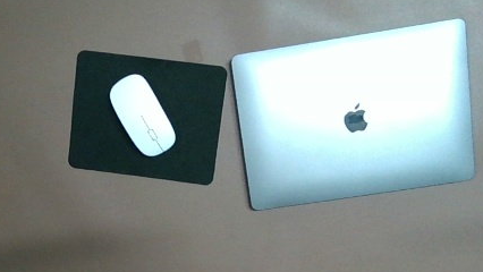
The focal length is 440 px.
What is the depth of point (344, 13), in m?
0.571
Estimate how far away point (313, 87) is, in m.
0.581
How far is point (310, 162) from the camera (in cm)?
59.7
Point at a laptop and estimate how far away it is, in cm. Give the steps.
Location: (364, 115)
Opposite edges: (241, 132), (469, 98)
Size in the image = √((469 - 241)² + (132 - 98)²) = 231 px
Real size ≈ 30.1 cm
Distance from the camera = focal length · real size / size in the image = 440 · 30.1 / 231 = 57.3 cm
